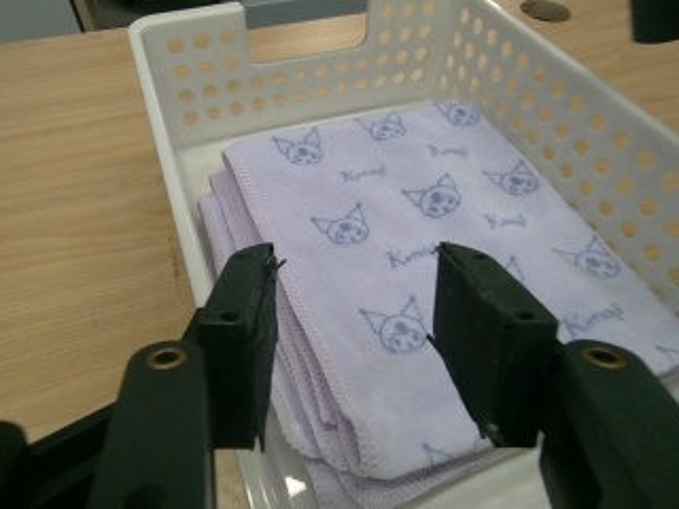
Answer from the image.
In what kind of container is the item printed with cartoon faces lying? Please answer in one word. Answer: Basket
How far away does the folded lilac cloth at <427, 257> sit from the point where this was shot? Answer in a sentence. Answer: That's 226 millimeters.
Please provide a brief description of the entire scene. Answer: A folded pale lilac cloth printed with blue cartoon faces lies in a white plastic basket with round perforations. The basket stands on a light wood-grain surface. Two dark gripper fingers extend into the foreground.
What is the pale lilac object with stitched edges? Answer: A folded cloth
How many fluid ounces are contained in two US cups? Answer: 16 US fluid ounces
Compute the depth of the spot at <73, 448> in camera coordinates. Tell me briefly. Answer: About 62 millimeters from the camera.
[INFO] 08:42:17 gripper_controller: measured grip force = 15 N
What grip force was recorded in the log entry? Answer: The recorded grip force was 15 N.
